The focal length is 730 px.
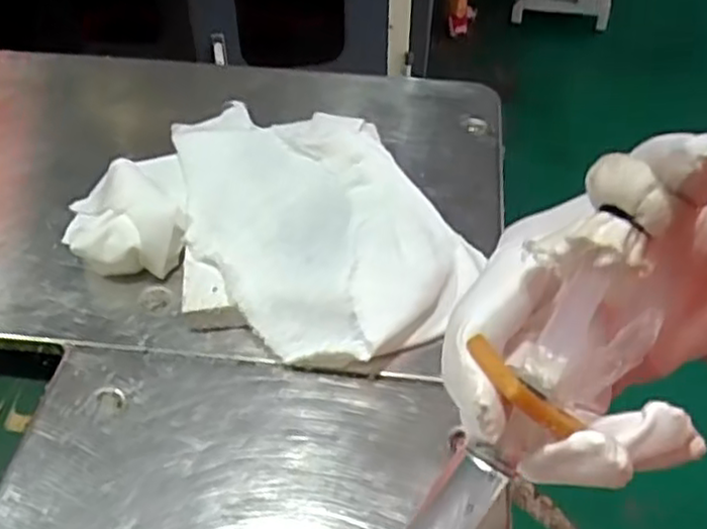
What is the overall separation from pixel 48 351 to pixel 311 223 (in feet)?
0.537

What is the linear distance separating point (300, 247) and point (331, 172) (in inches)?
2.53

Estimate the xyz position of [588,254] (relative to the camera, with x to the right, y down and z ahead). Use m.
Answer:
(0.068, -0.003, 0.213)

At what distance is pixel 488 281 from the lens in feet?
0.796

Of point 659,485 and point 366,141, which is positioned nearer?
point 366,141

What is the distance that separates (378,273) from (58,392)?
179mm

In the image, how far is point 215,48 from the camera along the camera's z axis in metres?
1.598

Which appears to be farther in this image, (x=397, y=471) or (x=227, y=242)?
(x=227, y=242)

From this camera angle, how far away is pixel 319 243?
426 mm

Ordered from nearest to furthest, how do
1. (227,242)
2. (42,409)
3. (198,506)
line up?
(198,506)
(42,409)
(227,242)

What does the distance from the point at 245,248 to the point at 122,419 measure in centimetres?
11.6

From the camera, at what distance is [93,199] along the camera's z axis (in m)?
0.471

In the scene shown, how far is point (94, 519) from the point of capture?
32.8 centimetres

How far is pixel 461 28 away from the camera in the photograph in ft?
6.971

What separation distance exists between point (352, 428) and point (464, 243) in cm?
14.1

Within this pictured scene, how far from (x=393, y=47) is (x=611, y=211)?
1.634 meters

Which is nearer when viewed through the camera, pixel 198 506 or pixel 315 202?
pixel 198 506

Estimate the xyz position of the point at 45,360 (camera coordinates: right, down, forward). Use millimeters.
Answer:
(-170, 53, 405)

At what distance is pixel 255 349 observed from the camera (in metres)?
0.392

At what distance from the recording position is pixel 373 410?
0.370 meters

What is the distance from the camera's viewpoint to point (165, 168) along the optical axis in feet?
1.617

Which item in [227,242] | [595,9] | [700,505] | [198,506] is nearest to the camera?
[198,506]

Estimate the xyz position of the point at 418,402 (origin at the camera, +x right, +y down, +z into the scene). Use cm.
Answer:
(3.3, 7.0, 37.3)
